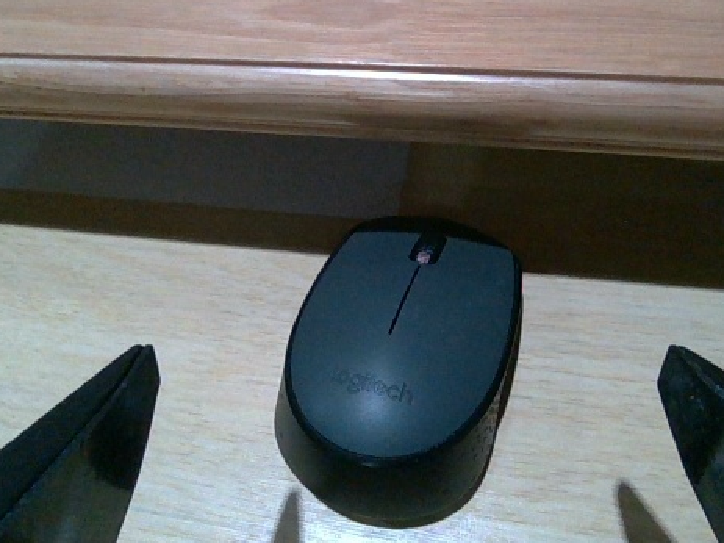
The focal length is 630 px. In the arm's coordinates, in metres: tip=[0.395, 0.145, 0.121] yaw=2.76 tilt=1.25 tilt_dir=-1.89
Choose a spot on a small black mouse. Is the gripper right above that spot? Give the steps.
Small black mouse: pixel (405, 368)
Where the gripper would land: (419, 492)
Error right in the image ~ 0.000 m
Error up in the image ~ 0.027 m
Image right, in the arm's axes = (cos(yaw), sin(yaw)) = (cos(2.76), sin(2.76)) = (-0.928, 0.372)
Image up, in the arm's axes = (-sin(yaw), cos(yaw)) = (-0.372, -0.928)
Move = error right * image right + error up * image up = 0.000 * (-0.928, 0.372) + 0.027 * (-0.372, -0.928) = (-0.010, -0.025) m
Goal = tip + move = (0.395, 0.145) + (-0.010, -0.025) = (0.385, 0.120) m
Distance to move = sqrt((-0.010)**2 + (-0.025)**2) = 0.027 m
Lined up (within 0.02 m)? 0.027 >= 0.02, so no
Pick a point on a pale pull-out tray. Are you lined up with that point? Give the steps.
Pale pull-out tray: pixel (30, 343)
Where the gripper would land: (419, 492)
Error right in the image ~ -0.128 m
Error up in the image ~ 0.058 m
Image right, in the arm's axes = (cos(yaw), sin(yaw)) = (cos(2.76), sin(2.76)) = (-0.928, 0.372)
Image up, in the arm's axes = (-sin(yaw), cos(yaw)) = (-0.372, -0.928)
Move = error right * image right + error up * image up = -0.128 * (-0.928, 0.372) + 0.058 * (-0.372, -0.928) = (0.097, -0.101) m
Goal = tip + move = (0.395, 0.145) + (0.097, -0.101) = (0.492, 0.044) m
Distance to move = sqrt(0.097**2 + (-0.101)**2) = 0.140 m
Lined up (within 0.02 m)? 0.140 >= 0.02, so no
